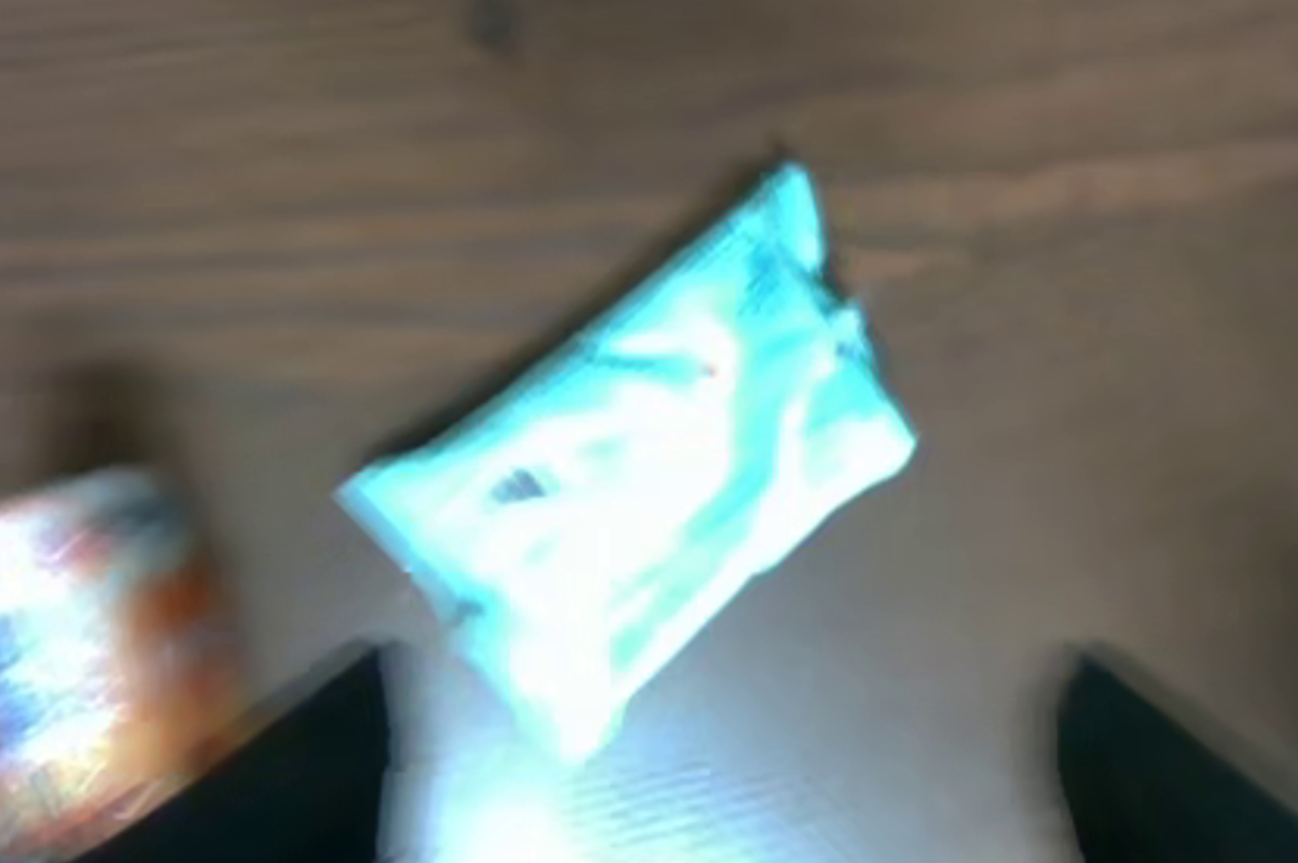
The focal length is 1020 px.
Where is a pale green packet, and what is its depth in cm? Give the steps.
Position in the image: (630, 486)
Edges: (451, 630), (863, 329)
Size in pixels = √((863 - 451)² + (630 - 329)²) = 510 px
Physical size ≈ 12.3 cm
Distance = focal length × physical size / size in pixels = 1020 × 12.3 / 510 = 24.6 cm
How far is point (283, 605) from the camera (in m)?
0.249
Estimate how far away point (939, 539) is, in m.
0.276
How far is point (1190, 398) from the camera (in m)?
0.287
